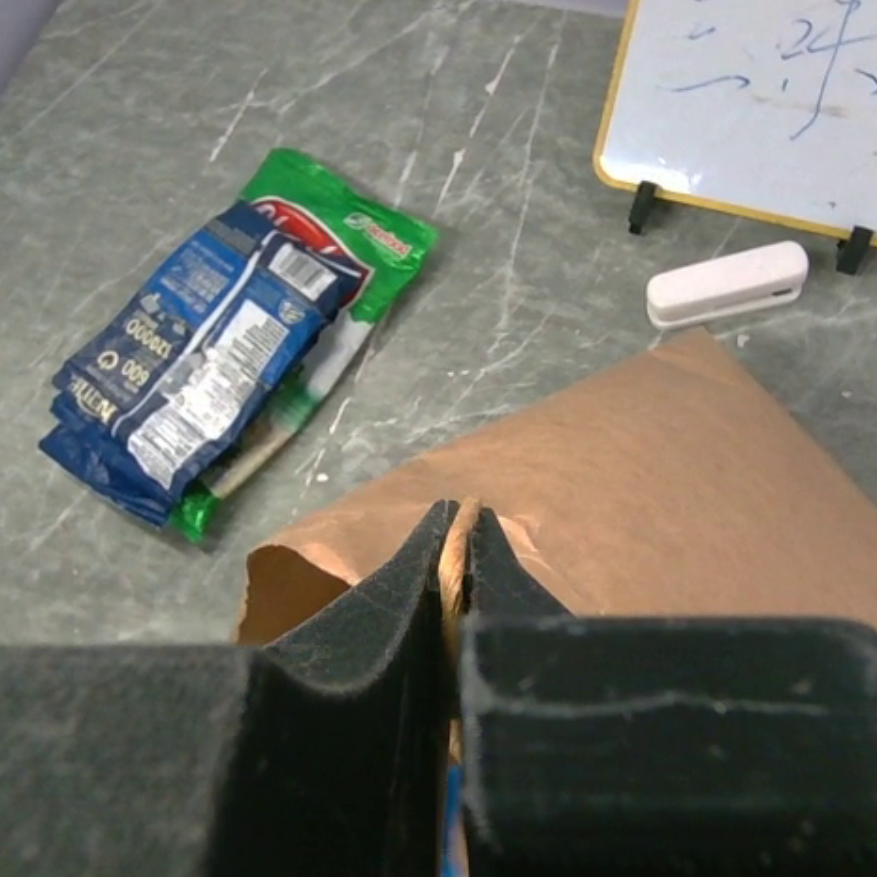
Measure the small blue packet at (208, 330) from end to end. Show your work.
Physical size ≈ 23.4 cm
Edge pixels: (84, 480), (286, 237)
Size in pixels = sqrt((286 - 84)^2 + (480 - 237)^2) = 316 px
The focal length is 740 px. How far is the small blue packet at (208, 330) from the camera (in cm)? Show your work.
Distance = focal length * physical size / size in pixels = 740 * 23.4 / 316 = 54.8 cm
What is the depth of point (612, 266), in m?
0.550
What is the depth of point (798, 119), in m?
0.487
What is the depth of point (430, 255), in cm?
58.3
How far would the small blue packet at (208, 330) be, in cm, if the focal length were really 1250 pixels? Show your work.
Distance = focal length * physical size / size in pixels = 1250 * 23.4 / 316 = 92.6 cm
